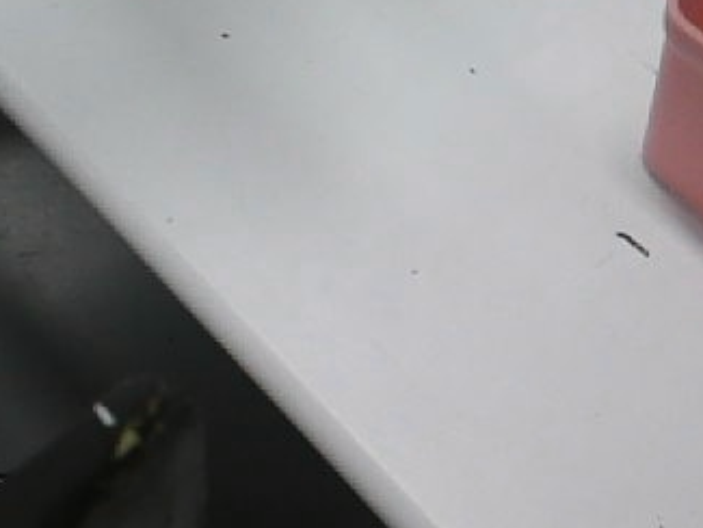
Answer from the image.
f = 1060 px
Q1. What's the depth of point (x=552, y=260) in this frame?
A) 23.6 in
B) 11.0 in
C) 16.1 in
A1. C) 16.1 in

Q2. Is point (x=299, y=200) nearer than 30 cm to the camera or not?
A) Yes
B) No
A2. B) No

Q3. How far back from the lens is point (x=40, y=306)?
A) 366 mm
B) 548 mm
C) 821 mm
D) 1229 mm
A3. D) 1229 mm

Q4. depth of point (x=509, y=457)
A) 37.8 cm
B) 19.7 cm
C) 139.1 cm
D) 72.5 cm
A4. A) 37.8 cm

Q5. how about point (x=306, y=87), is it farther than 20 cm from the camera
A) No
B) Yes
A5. B) Yes

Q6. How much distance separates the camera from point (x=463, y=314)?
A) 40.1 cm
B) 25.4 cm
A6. A) 40.1 cm

